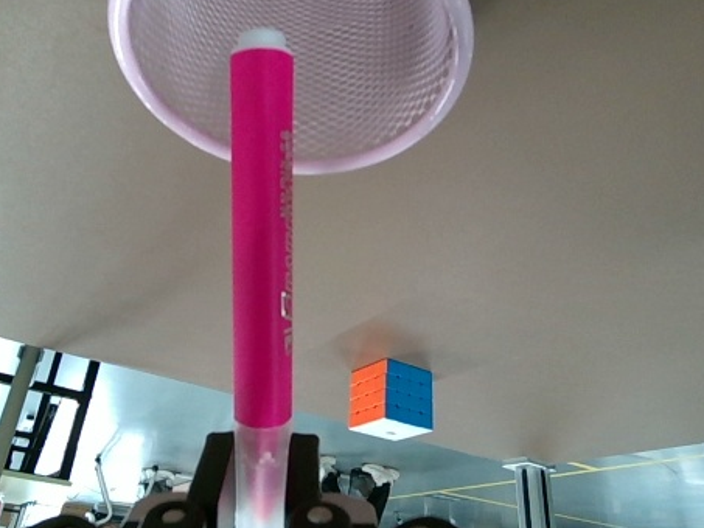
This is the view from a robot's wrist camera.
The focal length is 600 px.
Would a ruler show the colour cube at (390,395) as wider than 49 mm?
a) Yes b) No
a
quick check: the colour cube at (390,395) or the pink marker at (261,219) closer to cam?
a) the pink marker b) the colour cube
a
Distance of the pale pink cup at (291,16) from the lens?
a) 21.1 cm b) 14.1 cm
a
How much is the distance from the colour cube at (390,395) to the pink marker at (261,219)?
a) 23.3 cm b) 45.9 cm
b
